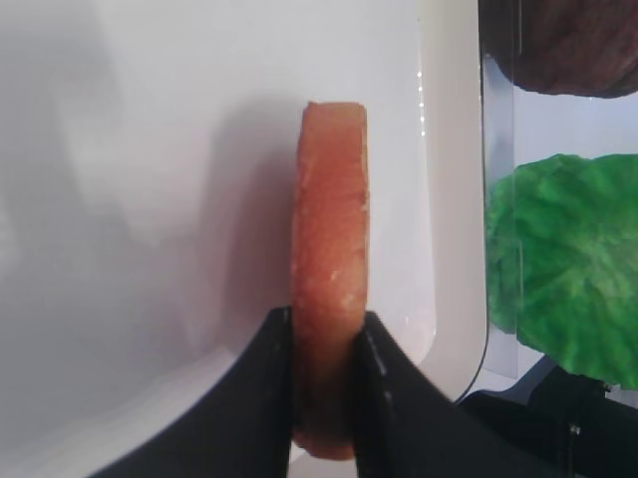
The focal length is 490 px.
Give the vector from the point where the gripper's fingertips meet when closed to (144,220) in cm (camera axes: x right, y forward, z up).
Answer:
(-5.2, 2.1, 2.7)

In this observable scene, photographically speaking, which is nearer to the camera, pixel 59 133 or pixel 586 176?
pixel 59 133

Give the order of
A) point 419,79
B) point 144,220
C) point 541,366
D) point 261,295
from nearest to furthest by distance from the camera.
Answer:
point 144,220, point 261,295, point 419,79, point 541,366

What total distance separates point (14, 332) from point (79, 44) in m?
0.075

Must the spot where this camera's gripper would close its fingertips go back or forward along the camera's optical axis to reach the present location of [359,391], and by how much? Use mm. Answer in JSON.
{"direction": "back", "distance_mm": 23}

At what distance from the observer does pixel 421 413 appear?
7.4 cm

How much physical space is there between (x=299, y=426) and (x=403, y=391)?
0.033 metres

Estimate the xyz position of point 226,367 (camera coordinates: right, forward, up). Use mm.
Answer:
(-32, 170, -52)

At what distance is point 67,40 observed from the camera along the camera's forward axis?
123 mm

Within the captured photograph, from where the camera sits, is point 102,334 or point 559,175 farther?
point 559,175

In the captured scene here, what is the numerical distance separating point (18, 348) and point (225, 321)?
6.1cm

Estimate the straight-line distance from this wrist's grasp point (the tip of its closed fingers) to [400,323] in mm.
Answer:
126

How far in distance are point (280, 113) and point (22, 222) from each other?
0.086 m

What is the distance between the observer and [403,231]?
230 millimetres

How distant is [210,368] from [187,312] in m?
0.023

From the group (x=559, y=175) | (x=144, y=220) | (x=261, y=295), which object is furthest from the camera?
(x=559, y=175)

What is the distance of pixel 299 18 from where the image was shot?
17.0 centimetres

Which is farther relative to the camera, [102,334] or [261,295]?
[261,295]

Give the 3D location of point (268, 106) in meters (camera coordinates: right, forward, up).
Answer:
(-0.017, 0.166, 0.038)

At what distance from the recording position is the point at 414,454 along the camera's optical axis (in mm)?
62

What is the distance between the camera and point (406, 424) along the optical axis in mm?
70

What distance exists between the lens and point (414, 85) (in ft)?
0.717

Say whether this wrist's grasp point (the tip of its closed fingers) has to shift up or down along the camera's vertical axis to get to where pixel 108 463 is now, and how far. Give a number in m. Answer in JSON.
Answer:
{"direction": "down", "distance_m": 0.045}

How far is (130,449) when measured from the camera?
0.150 m

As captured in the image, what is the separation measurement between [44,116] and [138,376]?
0.259ft

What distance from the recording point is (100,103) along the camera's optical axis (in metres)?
0.130

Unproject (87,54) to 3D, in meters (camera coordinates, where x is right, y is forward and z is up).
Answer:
(-0.060, 0.126, 0.042)
